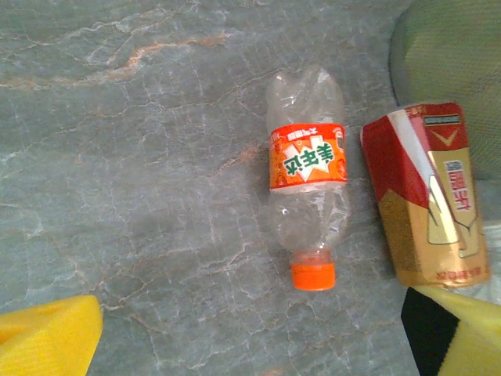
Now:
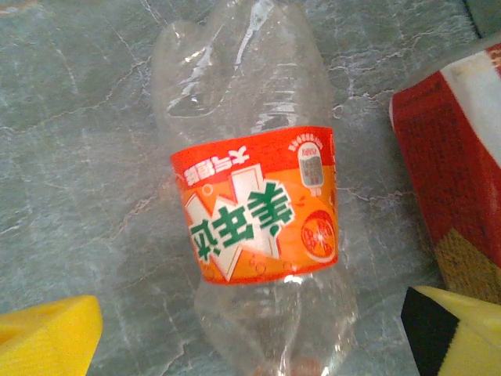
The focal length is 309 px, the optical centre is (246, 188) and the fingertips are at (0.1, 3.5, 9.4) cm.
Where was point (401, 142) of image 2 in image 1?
[366, 149]
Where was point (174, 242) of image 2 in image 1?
[246, 185]
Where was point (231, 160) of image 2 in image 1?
[310, 131]
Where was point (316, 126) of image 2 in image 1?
[341, 126]
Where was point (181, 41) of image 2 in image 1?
[286, 82]
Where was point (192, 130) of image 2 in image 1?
[292, 118]
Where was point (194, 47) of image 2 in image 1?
[294, 85]
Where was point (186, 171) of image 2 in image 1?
[289, 134]
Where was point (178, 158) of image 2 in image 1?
[284, 129]
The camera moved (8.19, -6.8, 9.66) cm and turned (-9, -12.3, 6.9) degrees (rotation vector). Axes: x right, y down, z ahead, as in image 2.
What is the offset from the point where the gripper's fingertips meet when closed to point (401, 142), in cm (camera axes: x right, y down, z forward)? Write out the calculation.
In image 1: (366, 149)
Lens distortion: small
Corrected for the turn = (366, 149) rotated by (9, 12.3, -6.9) degrees = (448, 69)
Disparity in y = 69 − 142 = -73 px
Pixels from centre = 69 − 188 = -119 px
Depth = (focal length × move down − pixels from centre × move ahead) ÷ disparity = (309 × (-6.8) − (-119) × 9.66) ÷ (-73) = (-2101.2 − (-1149.54)) ÷ (-73) = -951.66 ÷ (-73) = 13.0 cm
Right of the camera = (x − centre x) × depth ÷ focal length = (401 − 246) × 13.0 ÷ 309 = 6.5 cm
Down from the camera = (y − centre y) × depth ÷ focal length = (142 − 188) × 13.0 ÷ 309 = -1.9 cm
From the fingertips = (right, down, depth) − fingertips = (6.5, -1.9, 13.0) − (0.1, 3.5, 9.4) = (6.4, -5.4, 3.6) cm
Between the fingers? no
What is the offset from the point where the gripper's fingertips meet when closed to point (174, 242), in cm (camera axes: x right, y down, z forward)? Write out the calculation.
In image 1: (246, 185)
Lens distortion: small
Corrected for the turn = (246, 185) rotated by (9, 12.3, -6.9) degrees = (310, 131)
Disparity in x = 310 − 174 = 136 px
Pixels from centre = 310 − 246 = 64 px
Depth = (focal length × move right − pixels from centre × move ahead) ÷ disparity = (309 × 8.19 − 64 × 9.66) ÷ 136 = (2530.71 − 618.24) ÷ 136 = 1912.47 ÷ 136 = 14.1 cm
Right of the camera = (x − centre x) × depth ÷ focal length = (174 − 246) × 14.1 ÷ 309 = -3.3 cm
Down from the camera = (y − centre y) × depth ÷ focal length = (242 − 188) × 14.1 ÷ 309 = 2.5 cm
From the fingertips = (right, down, depth) − fingertips = (-3.3, 2.5, 14.1) − (0.1, 3.5, 9.4) = (-3.4, -1.0, 4.7) cm
Between the fingers? no
